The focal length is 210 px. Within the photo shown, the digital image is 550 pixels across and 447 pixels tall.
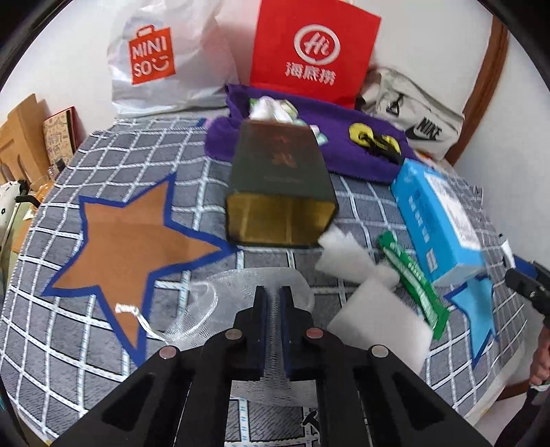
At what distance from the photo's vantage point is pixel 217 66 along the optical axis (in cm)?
25.6

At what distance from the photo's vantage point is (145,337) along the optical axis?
11.9cm

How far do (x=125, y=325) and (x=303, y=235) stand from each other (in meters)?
0.158

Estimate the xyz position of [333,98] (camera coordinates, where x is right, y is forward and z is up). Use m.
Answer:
(0.127, 0.349, 0.286)

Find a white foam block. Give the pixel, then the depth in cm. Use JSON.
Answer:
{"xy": [382, 322], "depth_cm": 12.4}

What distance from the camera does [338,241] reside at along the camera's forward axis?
165 mm

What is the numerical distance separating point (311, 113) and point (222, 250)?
338 millimetres

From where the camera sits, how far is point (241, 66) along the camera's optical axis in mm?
320

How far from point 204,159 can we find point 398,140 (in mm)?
368

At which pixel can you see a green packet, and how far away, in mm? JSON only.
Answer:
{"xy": [413, 285], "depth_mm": 166}

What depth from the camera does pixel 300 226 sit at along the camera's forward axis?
0.160 metres

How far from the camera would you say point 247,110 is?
11.50 inches

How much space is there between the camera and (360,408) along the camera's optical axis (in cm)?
4.2

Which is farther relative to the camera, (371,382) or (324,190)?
(324,190)

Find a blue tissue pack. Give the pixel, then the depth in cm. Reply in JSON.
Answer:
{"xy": [437, 220], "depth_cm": 17.3}

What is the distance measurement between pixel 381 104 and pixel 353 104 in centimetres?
7.1

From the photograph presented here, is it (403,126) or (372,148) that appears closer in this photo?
(372,148)

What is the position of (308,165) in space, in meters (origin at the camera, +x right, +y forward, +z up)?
(0.028, 0.156, 0.057)

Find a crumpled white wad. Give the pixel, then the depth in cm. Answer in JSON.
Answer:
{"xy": [340, 254], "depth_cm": 16.1}

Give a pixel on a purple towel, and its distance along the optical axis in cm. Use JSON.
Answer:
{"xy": [344, 144], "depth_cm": 31.0}

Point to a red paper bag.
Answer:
(309, 52)

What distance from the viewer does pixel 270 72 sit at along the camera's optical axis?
1.015ft

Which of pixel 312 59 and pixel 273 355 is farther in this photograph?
pixel 312 59
